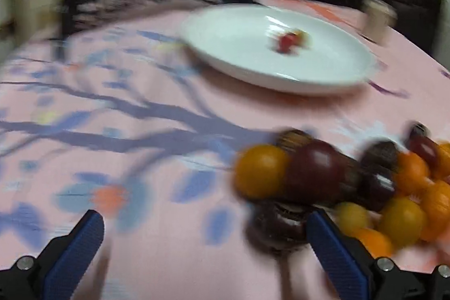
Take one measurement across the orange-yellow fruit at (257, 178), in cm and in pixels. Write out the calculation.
True size: about 3.6 cm
Edges: (252, 199), (267, 144)
Size in pixels = sqrt((267 - 252)^2 + (199 - 144)^2) = 57 px
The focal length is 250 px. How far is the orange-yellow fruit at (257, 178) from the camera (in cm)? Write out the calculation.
Depth = focal length * true size / size in pixels = 250 * 3.6 / 57 = 15.8 cm
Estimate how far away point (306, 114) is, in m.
0.23
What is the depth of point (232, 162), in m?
0.18
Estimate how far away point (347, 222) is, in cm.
12.9
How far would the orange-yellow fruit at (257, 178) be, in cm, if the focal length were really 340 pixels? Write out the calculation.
Depth = focal length * true size / size in pixels = 340 * 3.6 / 57 = 21.5 cm
